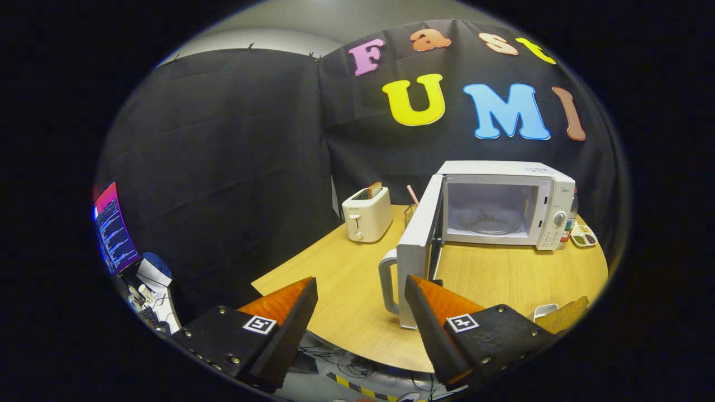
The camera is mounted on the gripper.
Measured from the camera, the closer of the round wooden table at <357, 290> and the white toaster at <367, 214> is the round wooden table.
The surface at <387, 333> is at a depth of 281 mm.
The estimated depth of the surface at <314, 249> from the camera is 632 mm.
Comparing the surface at <452, 284> with the surface at <337, 148>, the nearer to the camera is the surface at <452, 284>.
Between the white toaster at <367, 214> and the round wooden table at <357, 290>, the distance is 269 mm.
